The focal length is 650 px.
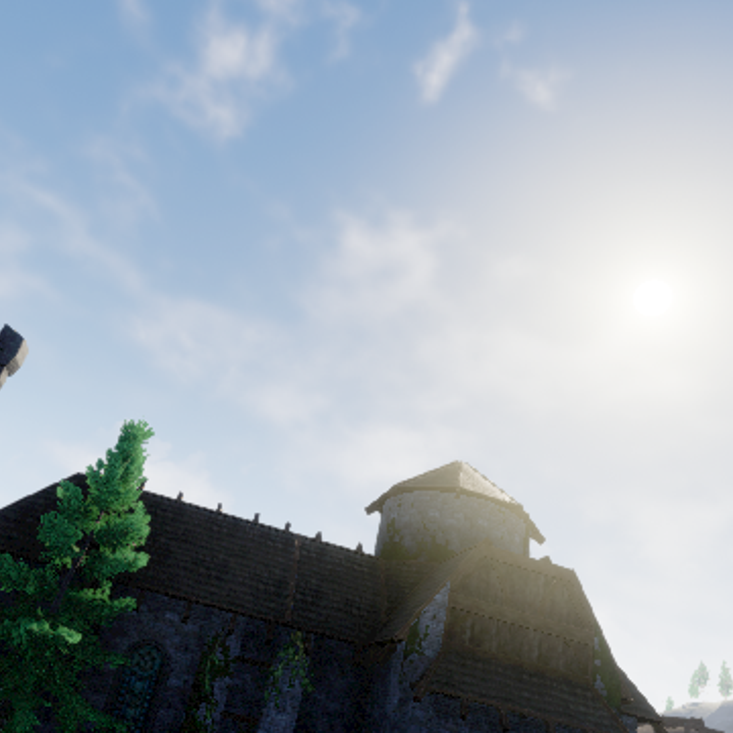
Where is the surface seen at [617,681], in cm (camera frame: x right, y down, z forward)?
(700, 887, 1752)

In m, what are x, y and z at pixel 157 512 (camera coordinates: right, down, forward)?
(-6.64, 4.76, 20.08)

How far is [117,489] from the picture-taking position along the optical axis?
15.9m

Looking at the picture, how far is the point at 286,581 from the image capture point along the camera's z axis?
19496mm

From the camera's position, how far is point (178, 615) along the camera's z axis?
1783 centimetres

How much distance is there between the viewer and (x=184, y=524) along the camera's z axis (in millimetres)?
20050

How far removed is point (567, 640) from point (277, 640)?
8.26 m

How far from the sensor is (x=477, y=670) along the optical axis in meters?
16.3

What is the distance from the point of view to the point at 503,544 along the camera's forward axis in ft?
73.0

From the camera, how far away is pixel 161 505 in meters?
20.4

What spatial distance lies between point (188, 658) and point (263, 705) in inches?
98.0

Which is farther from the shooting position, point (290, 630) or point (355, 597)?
point (355, 597)

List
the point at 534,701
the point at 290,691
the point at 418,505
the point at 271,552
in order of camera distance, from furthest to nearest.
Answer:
the point at 418,505 > the point at 271,552 > the point at 290,691 > the point at 534,701

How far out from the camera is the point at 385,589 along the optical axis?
20.6 m

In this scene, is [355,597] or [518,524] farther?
[518,524]

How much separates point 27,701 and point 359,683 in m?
9.03

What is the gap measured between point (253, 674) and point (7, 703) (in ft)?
21.3

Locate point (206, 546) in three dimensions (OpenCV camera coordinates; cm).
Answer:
(-497, 573, 1957)

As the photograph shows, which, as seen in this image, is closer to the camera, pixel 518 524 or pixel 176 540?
pixel 176 540

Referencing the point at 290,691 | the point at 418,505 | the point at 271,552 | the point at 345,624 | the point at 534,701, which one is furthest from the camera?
the point at 418,505

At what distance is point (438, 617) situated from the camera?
666 inches

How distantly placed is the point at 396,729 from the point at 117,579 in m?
8.50

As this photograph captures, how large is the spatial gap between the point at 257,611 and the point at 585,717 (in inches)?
365
